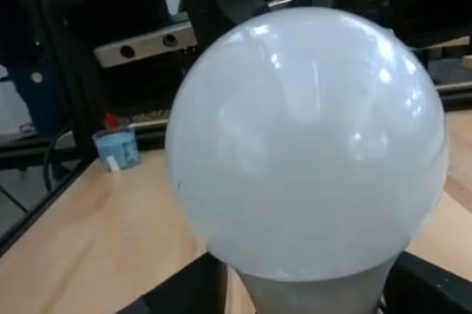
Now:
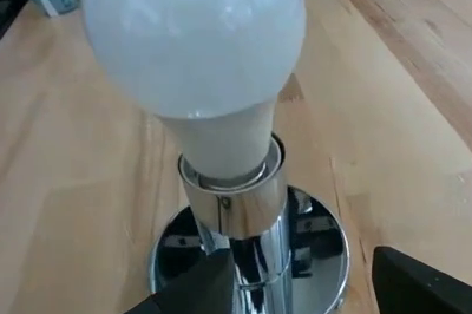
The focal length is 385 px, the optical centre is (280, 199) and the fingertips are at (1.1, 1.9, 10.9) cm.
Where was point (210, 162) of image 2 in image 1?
out of view
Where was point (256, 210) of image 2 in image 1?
out of view
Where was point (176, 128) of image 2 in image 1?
[261, 289]
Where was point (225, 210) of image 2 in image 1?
out of view
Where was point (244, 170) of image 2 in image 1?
out of view
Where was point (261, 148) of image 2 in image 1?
out of view
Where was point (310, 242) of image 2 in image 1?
out of view
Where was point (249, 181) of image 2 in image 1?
out of view
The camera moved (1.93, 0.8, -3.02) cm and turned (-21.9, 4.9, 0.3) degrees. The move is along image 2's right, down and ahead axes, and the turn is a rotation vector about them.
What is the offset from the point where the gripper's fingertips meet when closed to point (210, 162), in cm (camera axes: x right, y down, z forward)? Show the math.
Same point in image 1: out of view, so can't triangulate
Depth by eye ≈ 11.7 cm
Right of the camera = (x − centre x) × depth / focal length = (210 − 280) × 11.7 / 385 = -2.1 cm
Down from the camera = (y − centre y) × depth / focal length = (162 − 199) × 11.7 / 385 = -1.1 cm
From the fingertips = (right, down, depth) − fingertips = (-2.1, -1.1, 11.7) − (1.1, 1.9, 10.9) = (-3.2, -3.0, 0.8) cm
Between the fingers? no
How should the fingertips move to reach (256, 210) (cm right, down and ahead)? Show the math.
Same point in image 1: out of view, so can't triangulate
Depth by eye ≈ 13.7 cm
Right of the camera = (x − centre x) × depth / focal length = (256 − 280) × 13.7 / 385 = -0.9 cm
Down from the camera = (y − centre y) × depth / focal length = (210 − 199) × 13.7 / 385 = 0.4 cm
From the fingertips = (right, down, depth) − fingertips = (-0.9, 0.4, 13.7) − (1.1, 1.9, 10.9) = (-2.0, -1.5, 2.8) cm
Between the fingers? no
